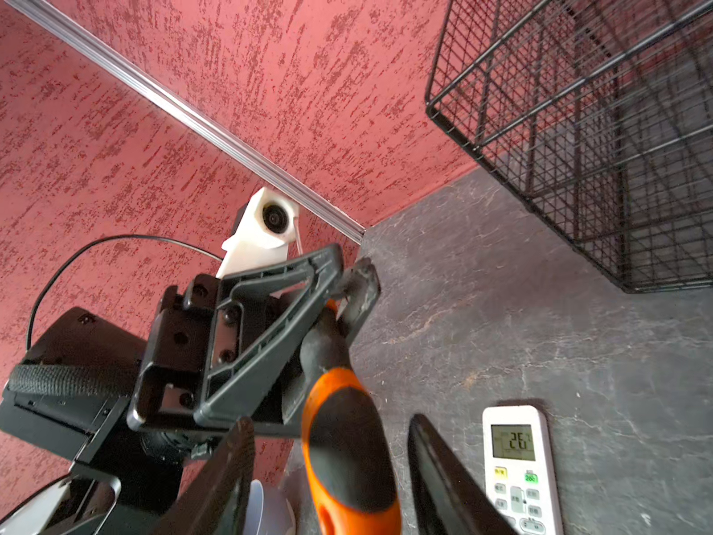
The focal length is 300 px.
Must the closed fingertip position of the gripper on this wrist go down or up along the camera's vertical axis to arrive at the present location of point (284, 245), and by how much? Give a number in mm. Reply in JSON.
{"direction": "up", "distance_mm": 63}

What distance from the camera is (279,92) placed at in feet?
1.88

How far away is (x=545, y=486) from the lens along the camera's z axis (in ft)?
0.84

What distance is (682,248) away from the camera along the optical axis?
274 mm

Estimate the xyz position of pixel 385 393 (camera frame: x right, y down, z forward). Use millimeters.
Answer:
(42, 180, 475)

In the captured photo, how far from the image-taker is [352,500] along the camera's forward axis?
0.256 ft

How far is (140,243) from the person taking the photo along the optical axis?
1.911 ft

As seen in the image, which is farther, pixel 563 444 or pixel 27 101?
pixel 27 101

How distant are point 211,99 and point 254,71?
15.7cm

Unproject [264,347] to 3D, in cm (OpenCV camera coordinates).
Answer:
(-3.8, 3.0, 11.8)

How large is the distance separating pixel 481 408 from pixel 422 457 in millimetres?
303

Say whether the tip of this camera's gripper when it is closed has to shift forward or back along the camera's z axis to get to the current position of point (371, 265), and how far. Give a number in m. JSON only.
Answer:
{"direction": "forward", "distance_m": 0.032}

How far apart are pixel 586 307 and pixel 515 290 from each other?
7.6 centimetres

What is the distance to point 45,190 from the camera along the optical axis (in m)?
0.51

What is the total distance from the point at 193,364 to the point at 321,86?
53.3 cm

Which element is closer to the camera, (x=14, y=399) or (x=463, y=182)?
(x=14, y=399)

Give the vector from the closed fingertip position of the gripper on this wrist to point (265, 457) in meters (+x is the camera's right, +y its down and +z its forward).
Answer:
(-0.180, 0.319, 0.520)

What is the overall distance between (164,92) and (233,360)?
764 millimetres

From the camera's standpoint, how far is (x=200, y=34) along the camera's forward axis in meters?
0.51

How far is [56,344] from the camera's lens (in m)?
0.15

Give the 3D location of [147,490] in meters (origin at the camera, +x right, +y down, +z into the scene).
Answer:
(-0.134, 0.133, 0.182)

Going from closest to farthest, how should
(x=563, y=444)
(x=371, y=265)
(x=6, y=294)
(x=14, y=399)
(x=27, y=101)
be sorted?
(x=371, y=265) → (x=14, y=399) → (x=563, y=444) → (x=6, y=294) → (x=27, y=101)

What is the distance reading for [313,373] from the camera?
10.5cm

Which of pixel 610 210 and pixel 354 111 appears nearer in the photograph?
pixel 610 210

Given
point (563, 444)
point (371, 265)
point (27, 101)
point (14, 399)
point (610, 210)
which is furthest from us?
point (27, 101)

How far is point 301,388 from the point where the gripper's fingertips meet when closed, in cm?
4.2

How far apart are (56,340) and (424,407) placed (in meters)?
0.38
